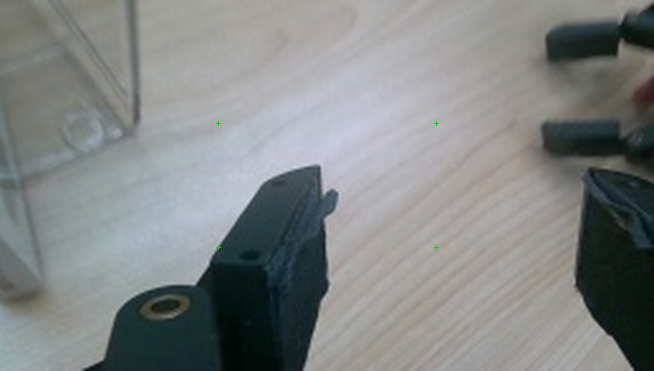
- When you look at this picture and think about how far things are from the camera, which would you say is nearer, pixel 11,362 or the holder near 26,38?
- Pixel 11,362
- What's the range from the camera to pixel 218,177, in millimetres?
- 240 mm
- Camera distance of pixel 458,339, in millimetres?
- 242 mm
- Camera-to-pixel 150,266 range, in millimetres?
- 221 mm
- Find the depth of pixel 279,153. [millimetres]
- 251 mm
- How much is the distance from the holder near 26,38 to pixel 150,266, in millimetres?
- 106 mm
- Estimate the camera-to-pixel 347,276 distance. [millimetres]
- 239 mm
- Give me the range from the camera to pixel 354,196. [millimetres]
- 254 mm
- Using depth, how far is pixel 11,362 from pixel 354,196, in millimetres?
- 143 mm
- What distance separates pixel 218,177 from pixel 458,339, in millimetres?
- 128 mm
